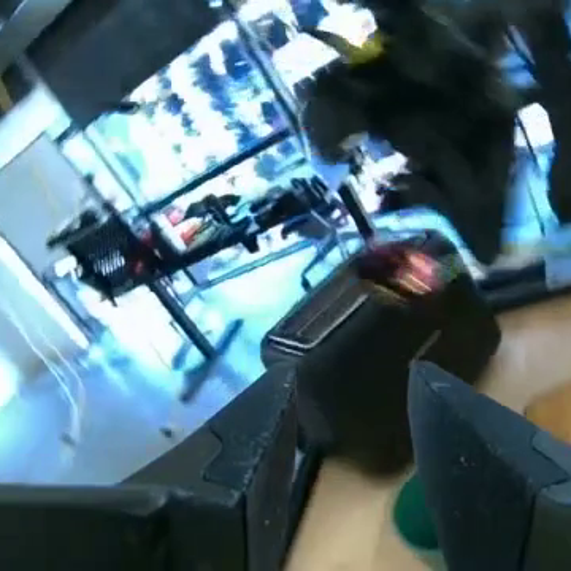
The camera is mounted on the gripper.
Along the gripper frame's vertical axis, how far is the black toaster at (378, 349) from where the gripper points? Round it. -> The gripper should go 17 centimetres down.
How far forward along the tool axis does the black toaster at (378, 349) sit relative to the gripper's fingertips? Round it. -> Roughly 36 centimetres.
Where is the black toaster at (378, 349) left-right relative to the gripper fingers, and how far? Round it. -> Best guess: 6 centimetres to the right.
